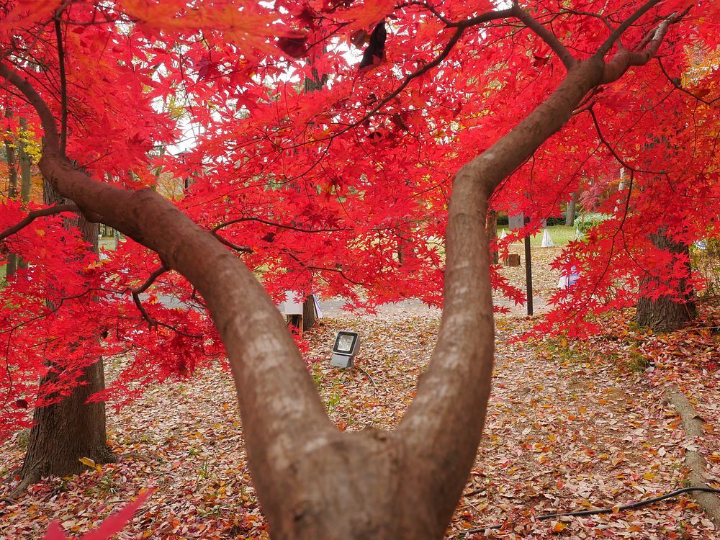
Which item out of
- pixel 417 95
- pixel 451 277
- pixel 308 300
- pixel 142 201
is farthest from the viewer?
pixel 308 300

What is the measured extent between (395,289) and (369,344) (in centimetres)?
530

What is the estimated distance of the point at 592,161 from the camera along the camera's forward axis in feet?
13.7

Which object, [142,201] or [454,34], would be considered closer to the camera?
[142,201]

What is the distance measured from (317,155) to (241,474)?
3688 mm

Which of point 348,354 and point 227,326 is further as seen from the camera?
point 348,354

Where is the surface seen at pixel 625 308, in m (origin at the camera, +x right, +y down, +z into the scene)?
(4.66, 0.68, 7.73)

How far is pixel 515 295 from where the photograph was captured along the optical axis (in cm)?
437

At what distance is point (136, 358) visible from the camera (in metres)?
4.33

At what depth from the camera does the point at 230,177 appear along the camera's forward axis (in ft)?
10.1

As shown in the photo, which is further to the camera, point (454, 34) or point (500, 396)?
point (500, 396)

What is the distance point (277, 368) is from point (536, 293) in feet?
38.7

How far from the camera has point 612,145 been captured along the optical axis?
156 inches

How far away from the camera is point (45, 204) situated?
4.79m

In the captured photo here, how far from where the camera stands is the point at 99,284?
3225mm

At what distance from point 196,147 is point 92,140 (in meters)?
0.63

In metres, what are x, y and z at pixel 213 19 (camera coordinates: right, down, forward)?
(-0.48, -0.81, 1.43)

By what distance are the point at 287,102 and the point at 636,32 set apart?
267cm

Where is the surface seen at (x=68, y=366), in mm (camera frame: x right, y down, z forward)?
(-3173, 1047, 4793)

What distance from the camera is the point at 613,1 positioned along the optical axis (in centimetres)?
321

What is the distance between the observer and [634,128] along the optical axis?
387 centimetres

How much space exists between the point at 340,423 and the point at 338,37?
4.74m

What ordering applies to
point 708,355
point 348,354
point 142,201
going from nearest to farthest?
point 142,201
point 708,355
point 348,354
